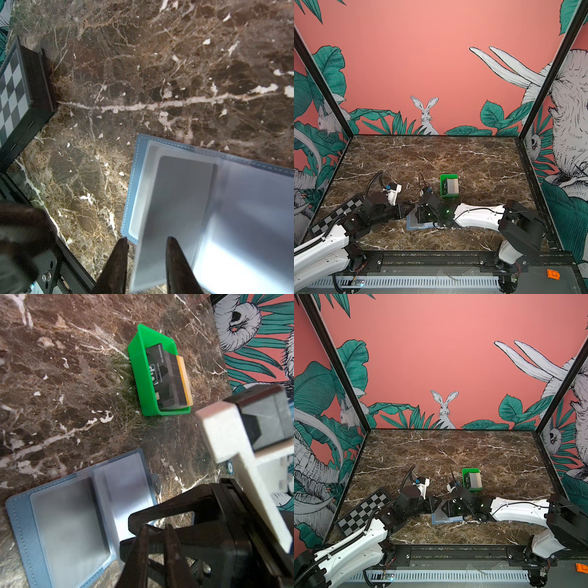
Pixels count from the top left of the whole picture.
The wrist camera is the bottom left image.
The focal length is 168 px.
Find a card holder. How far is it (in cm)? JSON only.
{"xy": [76, 520], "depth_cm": 16.6}
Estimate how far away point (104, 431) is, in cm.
21.7
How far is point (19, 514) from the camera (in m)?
0.139
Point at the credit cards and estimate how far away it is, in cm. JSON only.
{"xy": [166, 376], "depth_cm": 26.1}
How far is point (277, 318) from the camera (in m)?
0.582
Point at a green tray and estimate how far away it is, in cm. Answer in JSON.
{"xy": [135, 371], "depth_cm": 26.5}
